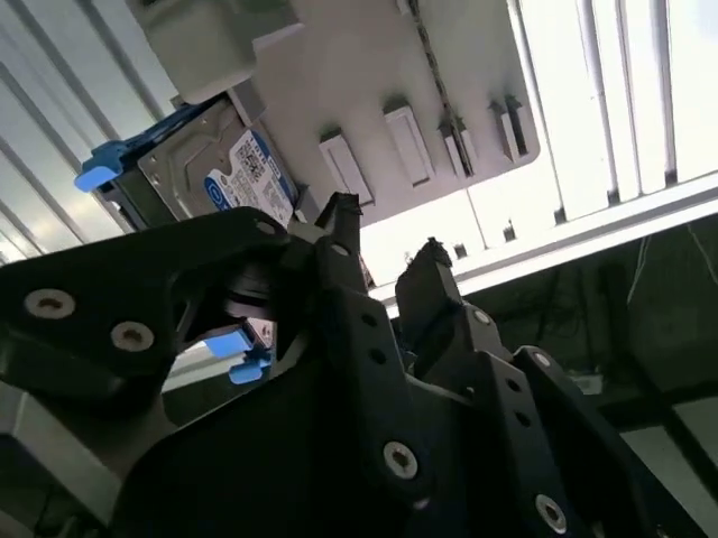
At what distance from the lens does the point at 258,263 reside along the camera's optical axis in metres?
0.103

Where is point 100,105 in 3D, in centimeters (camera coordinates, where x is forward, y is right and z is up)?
(30.5, -17.8, 11.2)

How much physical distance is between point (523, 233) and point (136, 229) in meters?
0.280

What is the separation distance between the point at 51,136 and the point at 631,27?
0.396m

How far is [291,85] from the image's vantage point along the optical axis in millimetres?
287

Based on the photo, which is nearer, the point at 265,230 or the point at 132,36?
the point at 265,230

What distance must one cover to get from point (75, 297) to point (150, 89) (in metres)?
0.281

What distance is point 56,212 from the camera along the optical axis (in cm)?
35.1

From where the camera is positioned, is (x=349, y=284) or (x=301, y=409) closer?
(x=301, y=409)

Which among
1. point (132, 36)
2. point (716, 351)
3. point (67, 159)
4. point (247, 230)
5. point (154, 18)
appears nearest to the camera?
point (247, 230)

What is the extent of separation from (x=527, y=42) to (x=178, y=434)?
0.991ft

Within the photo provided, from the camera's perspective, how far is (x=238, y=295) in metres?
0.104

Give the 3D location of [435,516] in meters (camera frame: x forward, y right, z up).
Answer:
(0.064, 0.011, -0.036)

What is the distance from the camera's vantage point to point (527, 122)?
0.277 m

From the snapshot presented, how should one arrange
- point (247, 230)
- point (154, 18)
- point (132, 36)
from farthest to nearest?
point (132, 36) → point (154, 18) → point (247, 230)

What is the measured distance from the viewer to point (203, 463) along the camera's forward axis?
60 mm

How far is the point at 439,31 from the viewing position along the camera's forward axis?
269mm

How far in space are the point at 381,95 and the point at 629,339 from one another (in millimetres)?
1508

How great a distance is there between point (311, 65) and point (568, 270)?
4.076ft

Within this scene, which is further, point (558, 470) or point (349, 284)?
point (349, 284)

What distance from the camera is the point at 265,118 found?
299mm

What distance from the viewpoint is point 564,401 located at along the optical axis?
0.341 ft

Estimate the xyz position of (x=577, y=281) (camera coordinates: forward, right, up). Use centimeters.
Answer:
(134.5, 66.9, -4.5)
